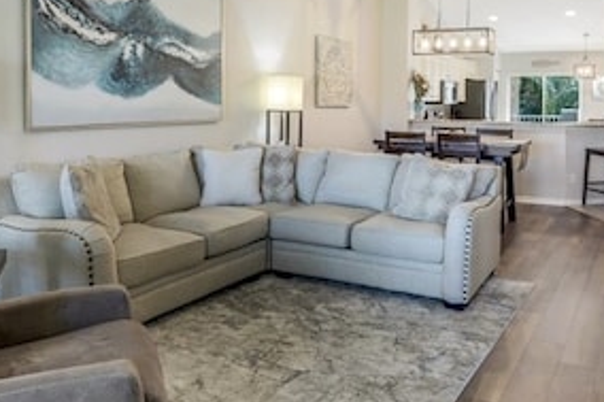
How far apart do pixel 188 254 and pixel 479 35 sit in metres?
4.14

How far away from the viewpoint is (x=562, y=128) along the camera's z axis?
684 centimetres

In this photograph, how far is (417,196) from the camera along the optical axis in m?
3.95

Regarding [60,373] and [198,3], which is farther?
[198,3]

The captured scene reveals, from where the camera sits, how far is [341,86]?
261 inches

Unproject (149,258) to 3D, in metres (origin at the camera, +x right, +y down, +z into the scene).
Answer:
(-0.81, 0.29, 3.34)

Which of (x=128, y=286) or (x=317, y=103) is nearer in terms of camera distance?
(x=128, y=286)

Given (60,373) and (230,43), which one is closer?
(60,373)

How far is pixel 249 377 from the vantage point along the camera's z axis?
2.78 metres

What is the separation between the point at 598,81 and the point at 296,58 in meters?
9.52

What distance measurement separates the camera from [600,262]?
444cm

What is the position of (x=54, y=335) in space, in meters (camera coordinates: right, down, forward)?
(-0.85, 0.45, 2.22)

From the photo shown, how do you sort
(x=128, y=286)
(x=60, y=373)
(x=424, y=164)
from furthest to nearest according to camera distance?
(x=424, y=164), (x=128, y=286), (x=60, y=373)

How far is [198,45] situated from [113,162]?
1371mm

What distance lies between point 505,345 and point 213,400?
4.88 feet

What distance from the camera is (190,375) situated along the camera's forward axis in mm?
2831

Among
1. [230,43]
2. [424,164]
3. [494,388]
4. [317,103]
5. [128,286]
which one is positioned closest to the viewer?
[494,388]

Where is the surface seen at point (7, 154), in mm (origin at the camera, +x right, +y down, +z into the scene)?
(-1732, -311, 3639)

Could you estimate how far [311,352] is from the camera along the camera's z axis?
3022mm

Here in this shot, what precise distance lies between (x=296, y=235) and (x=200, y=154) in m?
1.07

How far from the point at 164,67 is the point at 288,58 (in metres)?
1.66

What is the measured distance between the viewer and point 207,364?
2.93m

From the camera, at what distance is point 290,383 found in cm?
271
